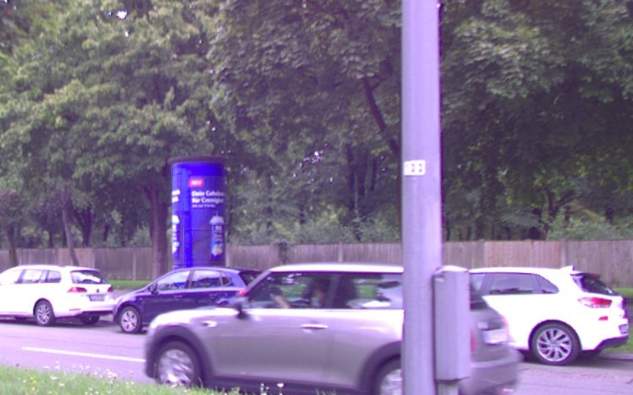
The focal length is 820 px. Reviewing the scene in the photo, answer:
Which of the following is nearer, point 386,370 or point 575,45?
point 386,370

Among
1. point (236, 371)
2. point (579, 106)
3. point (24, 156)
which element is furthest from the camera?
point (24, 156)

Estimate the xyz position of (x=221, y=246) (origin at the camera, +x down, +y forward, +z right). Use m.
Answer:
(1.20, 20.65, -2.41)

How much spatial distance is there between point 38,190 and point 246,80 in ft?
61.1

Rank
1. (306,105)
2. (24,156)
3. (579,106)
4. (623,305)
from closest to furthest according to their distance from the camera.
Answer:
1. (623,305)
2. (306,105)
3. (579,106)
4. (24,156)

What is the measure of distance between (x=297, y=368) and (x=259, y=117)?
10136 mm

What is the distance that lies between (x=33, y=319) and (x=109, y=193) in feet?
47.8

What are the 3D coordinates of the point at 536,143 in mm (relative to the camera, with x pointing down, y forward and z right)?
(-1162, 20292, 4860)

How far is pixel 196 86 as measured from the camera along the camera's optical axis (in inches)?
989

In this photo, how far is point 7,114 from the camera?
2461 cm

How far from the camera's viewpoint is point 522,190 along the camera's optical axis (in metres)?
26.8

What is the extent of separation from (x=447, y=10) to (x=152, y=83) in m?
22.3

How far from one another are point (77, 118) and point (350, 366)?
1898 centimetres

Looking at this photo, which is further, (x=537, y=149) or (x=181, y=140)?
(x=181, y=140)

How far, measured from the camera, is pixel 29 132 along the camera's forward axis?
79.7ft

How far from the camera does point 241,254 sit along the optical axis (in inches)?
1607

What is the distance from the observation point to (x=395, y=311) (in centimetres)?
744

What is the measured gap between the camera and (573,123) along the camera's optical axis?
19.2 metres

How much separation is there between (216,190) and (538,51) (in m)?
8.78

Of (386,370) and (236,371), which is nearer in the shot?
(386,370)

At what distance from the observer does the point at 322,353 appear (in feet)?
24.8

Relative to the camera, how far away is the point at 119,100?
1072 inches

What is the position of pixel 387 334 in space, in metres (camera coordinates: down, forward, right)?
(1.15, 7.27, 0.58)
